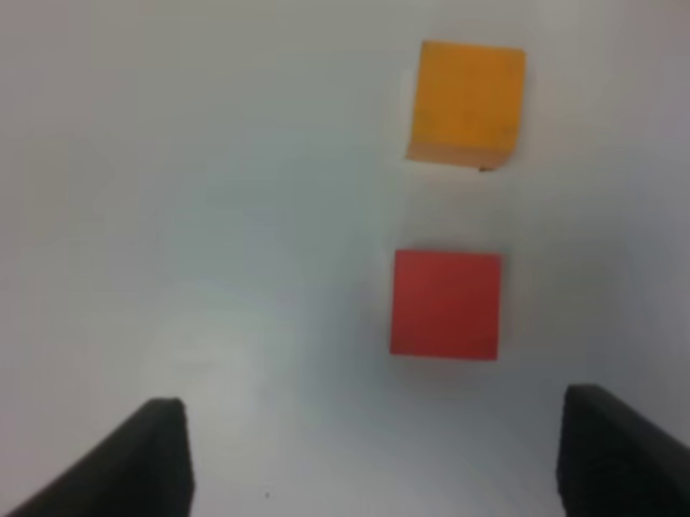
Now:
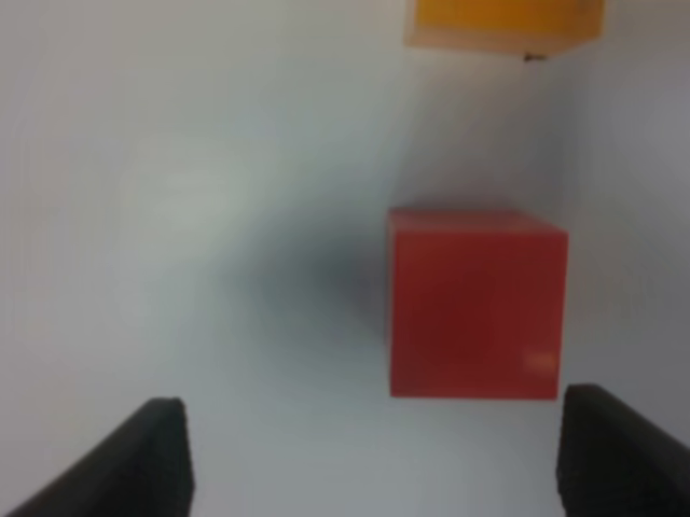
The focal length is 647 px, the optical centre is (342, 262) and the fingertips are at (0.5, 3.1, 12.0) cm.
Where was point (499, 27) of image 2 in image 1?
[455, 142]
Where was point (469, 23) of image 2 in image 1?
[438, 139]
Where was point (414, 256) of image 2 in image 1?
[407, 267]
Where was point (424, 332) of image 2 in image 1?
[412, 312]
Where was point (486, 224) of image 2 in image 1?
[452, 256]
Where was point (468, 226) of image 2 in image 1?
[440, 254]
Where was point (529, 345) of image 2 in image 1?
[478, 323]
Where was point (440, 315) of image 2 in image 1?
[422, 302]
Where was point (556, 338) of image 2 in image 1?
[495, 320]
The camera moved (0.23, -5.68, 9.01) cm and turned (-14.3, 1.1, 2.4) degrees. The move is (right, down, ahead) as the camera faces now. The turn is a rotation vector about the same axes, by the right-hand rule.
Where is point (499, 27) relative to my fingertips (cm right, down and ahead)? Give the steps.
Match in image 1: (455, 142)
Lens distortion: small
Without the rotation = (455, 142) rotated by (14.3, -1.1, -2.4) degrees = (442, -41)
Parallax in y = -41 - 27 = -68 px
Pixels from centre = -41 - 262 = -303 px
Depth = (focal length · move down - pixels from centre · move ahead) / parallax = (647 · (-5.68) - (-303) · 9.01) / (-68) = (-3674.96 - (-2730.03)) / (-68) = -944.93 / (-68) = 13.9 cm
Right of the camera = (x - centre x) · depth / focal length = (499 - 342) · 13.9 / 647 = 3.4 cm
Down from the camera = (y - centre y) · depth / focal length = (27 - 262) · 13.9 / 647 = -5.0 cm
Offset = (right, down, depth) - fingertips = (3.4, -5.0, 13.9) - (0.5, 3.1, 12.0) = (2.9, -8.1, 1.9) cm
Would closing now pinch that exact spot? no
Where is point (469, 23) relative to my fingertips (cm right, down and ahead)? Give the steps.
Match in image 1: (438, 139)
Lens distortion: small
Without the rotation = (438, 139) rotated by (14.3, -1.1, -2.4) degrees = (424, -44)
Parallax in y = -44 - 23 = -67 px
Pixels from centre = -44 - 262 = -306 px
Depth = (focal length · move down - pixels from centre · move ahead) / parallax = (647 · (-5.68) - (-306) · 9.01) / (-67) = (-3674.96 - (-2757.06)) / (-67) = -917.9 / (-67) = 13.7 cm
Right of the camera = (x - centre x) · depth / focal length = (469 - 342) · 13.7 / 647 = 2.7 cm
Down from the camera = (y - centre y) · depth / focal length = (23 - 262) · 13.7 / 647 = -5.1 cm
Offset = (right, down, depth) - fingertips = (2.7, -5.1, 13.7) - (0.5, 3.1, 12.0) = (2.2, -8.2, 1.7) cm
Would closing now pinch that exact spot? no
